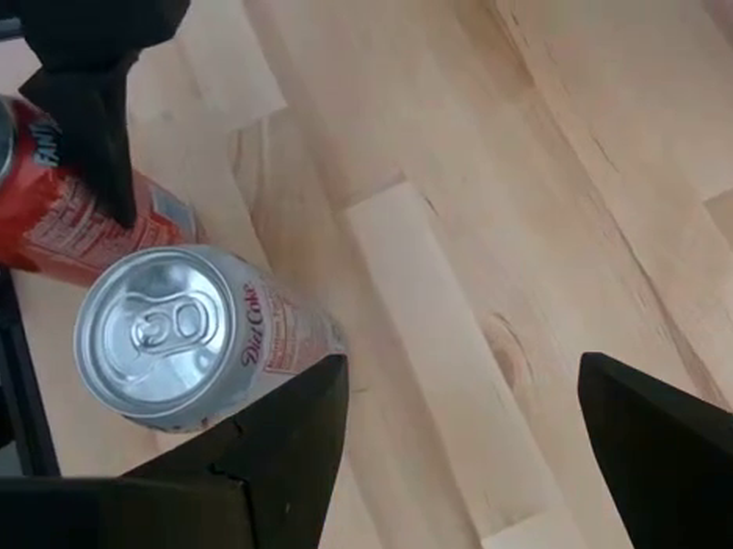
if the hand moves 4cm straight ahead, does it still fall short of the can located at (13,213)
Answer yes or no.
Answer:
yes
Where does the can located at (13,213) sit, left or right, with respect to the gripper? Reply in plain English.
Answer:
I'd say left.
